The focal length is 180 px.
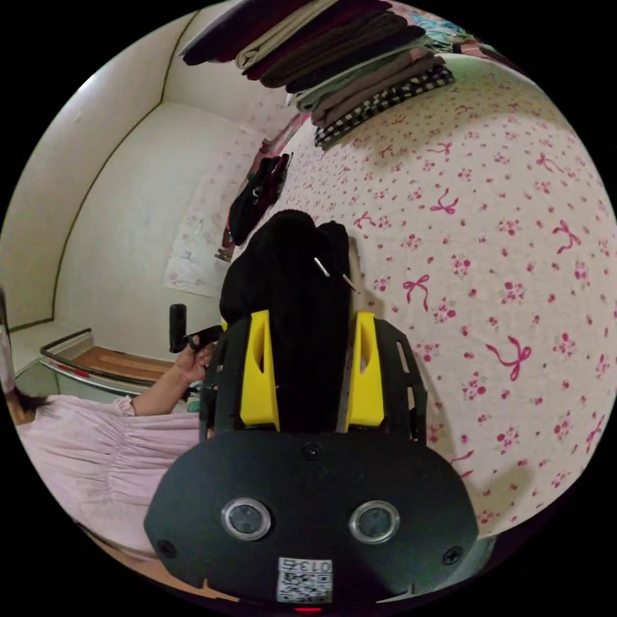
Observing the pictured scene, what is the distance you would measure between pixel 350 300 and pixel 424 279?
0.07m

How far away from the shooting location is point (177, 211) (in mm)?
1378

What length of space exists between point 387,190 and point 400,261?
93 millimetres

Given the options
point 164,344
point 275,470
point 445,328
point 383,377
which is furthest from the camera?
point 164,344

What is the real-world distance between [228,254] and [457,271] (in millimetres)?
1698

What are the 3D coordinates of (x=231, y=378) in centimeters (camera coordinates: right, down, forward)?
(-3.4, 2.8, 7.2)

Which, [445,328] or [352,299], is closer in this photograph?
[445,328]

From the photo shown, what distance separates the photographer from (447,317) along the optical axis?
0.10 m

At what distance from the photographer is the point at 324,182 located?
27.0 cm

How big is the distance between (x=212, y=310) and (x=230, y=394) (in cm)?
193.0

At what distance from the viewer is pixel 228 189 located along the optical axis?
1.60m

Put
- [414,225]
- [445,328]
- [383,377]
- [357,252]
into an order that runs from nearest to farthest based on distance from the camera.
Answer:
[383,377], [445,328], [414,225], [357,252]

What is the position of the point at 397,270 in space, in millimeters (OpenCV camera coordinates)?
(75, -36, 141)

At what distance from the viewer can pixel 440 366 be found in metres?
0.10

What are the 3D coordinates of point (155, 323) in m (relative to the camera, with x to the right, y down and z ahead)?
(-1.556, 0.106, 1.417)

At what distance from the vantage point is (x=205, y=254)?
5.276ft

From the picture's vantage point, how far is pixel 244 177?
1667 millimetres

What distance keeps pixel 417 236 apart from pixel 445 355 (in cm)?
9.8

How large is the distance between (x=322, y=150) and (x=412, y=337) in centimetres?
43.5

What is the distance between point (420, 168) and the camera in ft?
0.42

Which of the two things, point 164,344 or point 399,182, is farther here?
point 164,344

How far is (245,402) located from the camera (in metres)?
0.06

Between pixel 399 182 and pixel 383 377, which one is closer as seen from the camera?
pixel 383 377
